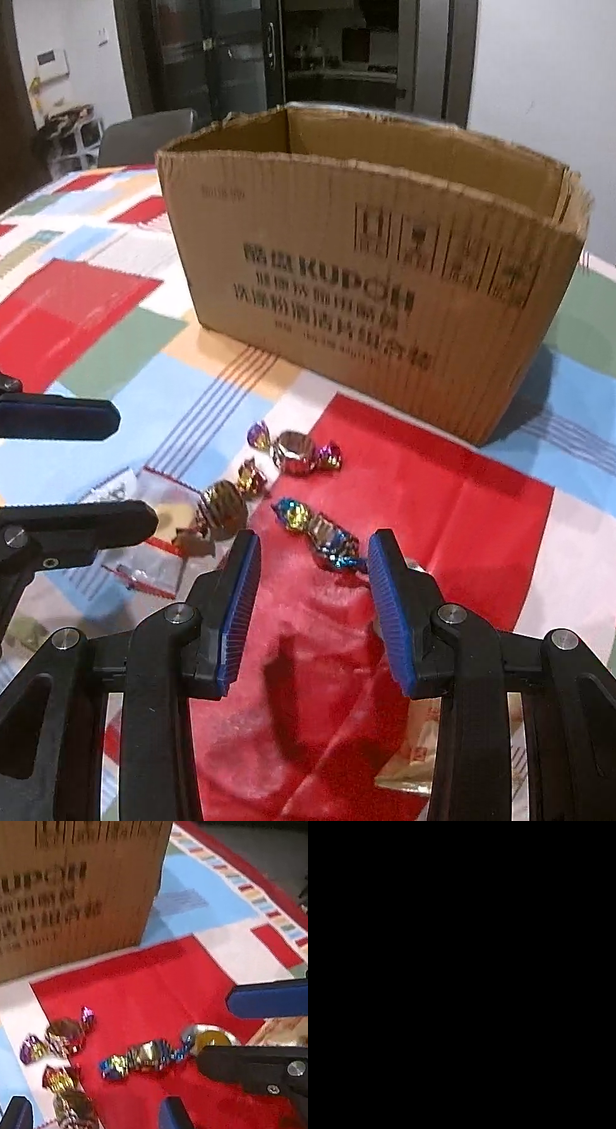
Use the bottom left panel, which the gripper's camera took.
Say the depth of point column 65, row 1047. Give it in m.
0.203 meters.
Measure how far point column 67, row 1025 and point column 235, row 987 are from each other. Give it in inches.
4.2 inches.
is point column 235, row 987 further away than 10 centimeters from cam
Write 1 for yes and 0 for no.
1
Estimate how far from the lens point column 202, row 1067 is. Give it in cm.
14.4 centimeters.
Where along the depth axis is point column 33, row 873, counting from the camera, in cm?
18.0 centimeters.
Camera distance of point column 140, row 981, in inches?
10.6 inches.
